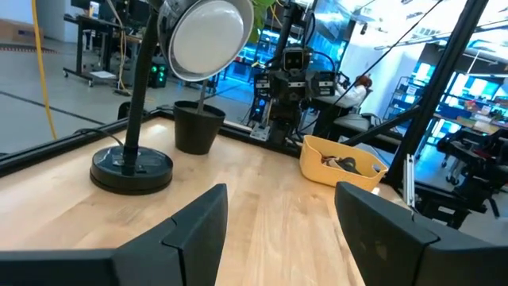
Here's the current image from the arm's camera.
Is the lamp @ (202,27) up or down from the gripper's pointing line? up
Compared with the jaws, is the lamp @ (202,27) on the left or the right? left
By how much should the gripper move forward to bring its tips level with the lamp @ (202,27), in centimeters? 21.9 centimeters
